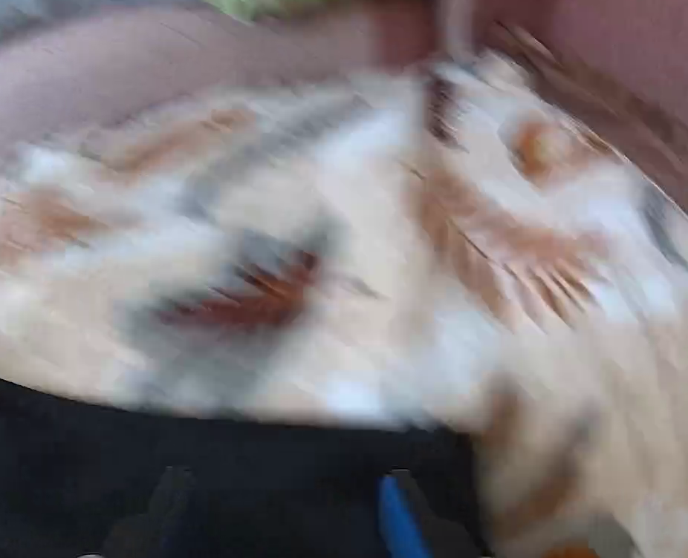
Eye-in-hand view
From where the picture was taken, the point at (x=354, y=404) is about 19.4 centimetres away.
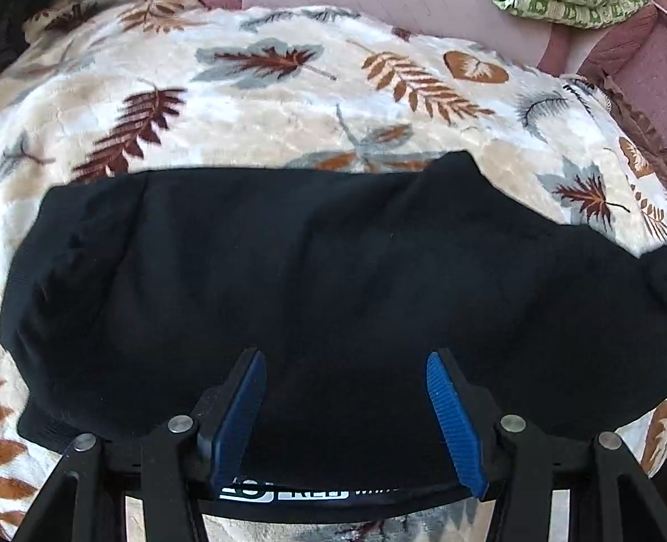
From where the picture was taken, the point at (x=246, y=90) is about 27.9 centimetres away.
